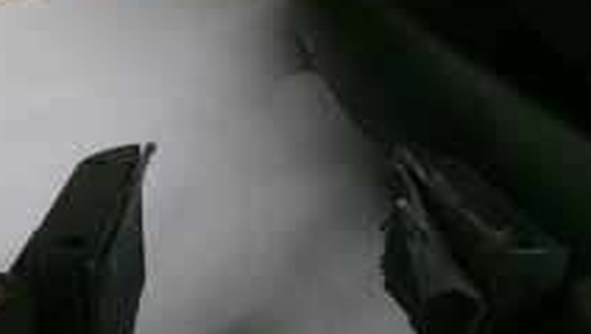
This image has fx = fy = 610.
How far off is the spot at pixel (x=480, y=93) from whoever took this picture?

10.5 centimeters.

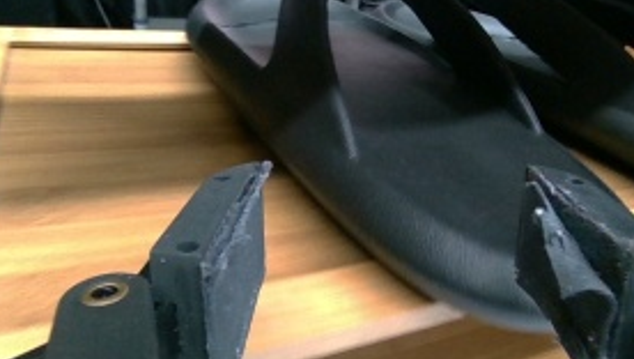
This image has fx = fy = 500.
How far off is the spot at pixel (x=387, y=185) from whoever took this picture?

15.1 centimeters.

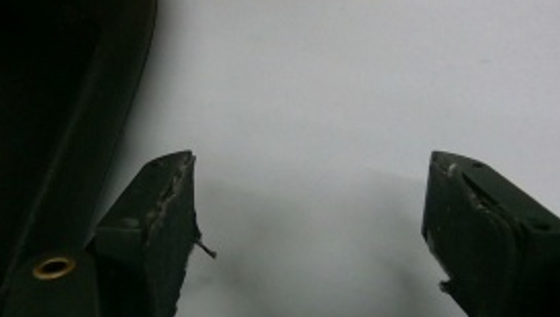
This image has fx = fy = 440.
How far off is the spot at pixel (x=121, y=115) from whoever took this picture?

12.8 centimeters.

